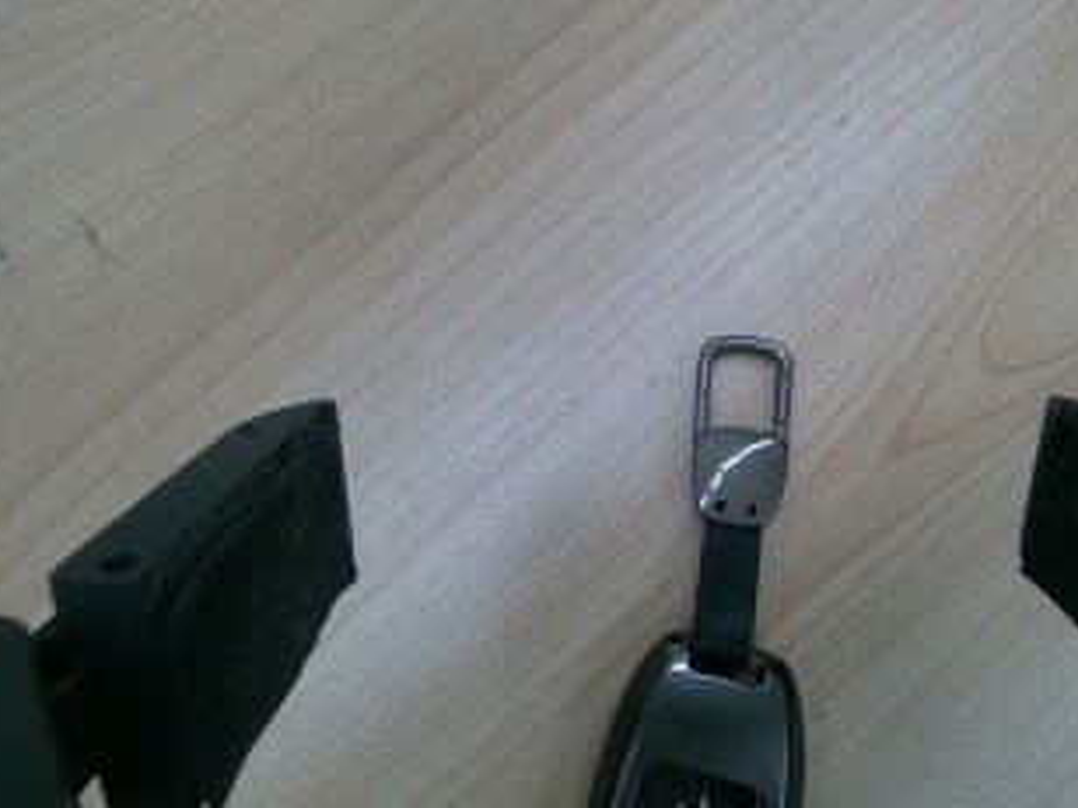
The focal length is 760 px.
the metal key clip at (x=740, y=452) grip opening:
2.0 centimeters
est. length of the metal key clip at (x=740, y=452):
4.2 centimeters
